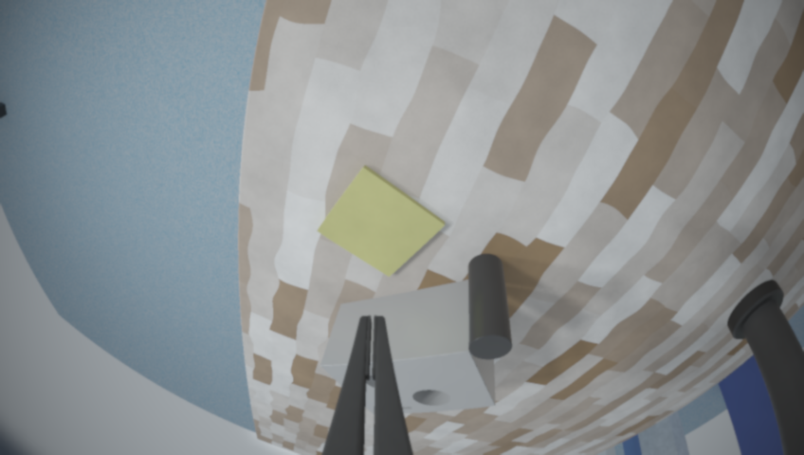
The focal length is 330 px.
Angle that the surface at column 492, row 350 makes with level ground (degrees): 0
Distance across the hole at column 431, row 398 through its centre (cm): 3
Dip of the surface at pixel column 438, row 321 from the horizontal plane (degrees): 90
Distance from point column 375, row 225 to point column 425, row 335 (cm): 9
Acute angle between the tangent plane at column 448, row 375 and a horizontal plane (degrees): 0
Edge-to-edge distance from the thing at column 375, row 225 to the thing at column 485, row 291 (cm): 4
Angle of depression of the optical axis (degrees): 53
